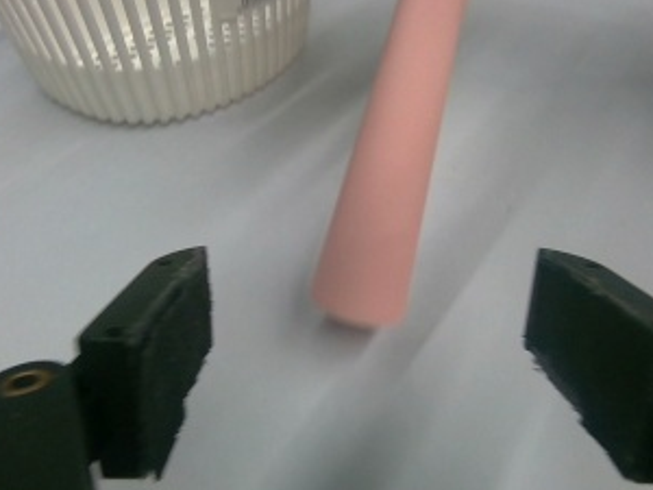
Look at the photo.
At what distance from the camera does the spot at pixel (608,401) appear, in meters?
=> 0.076 meters
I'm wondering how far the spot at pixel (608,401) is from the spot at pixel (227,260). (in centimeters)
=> 13.6 centimeters
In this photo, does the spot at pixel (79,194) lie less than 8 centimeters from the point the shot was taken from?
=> No
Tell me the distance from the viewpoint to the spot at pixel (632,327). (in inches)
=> 2.8 inches
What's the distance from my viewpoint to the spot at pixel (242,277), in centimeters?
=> 17.6 centimeters
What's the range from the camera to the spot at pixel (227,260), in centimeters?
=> 18.1 centimeters
